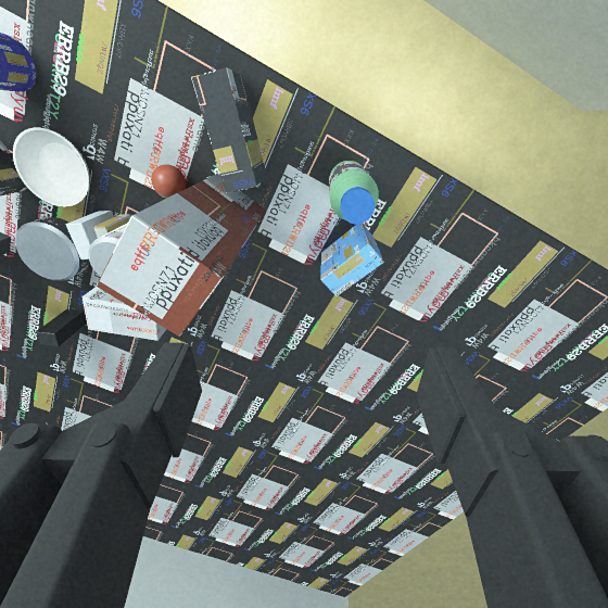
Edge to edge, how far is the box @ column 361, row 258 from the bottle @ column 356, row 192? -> 2.9 cm
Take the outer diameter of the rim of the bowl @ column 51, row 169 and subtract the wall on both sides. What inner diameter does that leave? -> 8.5 cm
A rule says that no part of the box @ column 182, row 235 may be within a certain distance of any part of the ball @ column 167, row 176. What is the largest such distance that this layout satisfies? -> 2.0 cm
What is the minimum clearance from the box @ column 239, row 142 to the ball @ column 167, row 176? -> 6.1 cm
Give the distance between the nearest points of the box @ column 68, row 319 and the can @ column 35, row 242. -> 6.8 cm
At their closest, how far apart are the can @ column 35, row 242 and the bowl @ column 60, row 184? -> 2.6 cm
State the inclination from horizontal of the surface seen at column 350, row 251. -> 89°
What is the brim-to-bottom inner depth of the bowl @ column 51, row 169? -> 1.9 cm
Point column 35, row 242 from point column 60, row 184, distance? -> 8.5 cm
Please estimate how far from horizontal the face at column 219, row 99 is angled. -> 0°
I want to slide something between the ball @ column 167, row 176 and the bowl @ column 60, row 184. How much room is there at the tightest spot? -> 7.9 cm
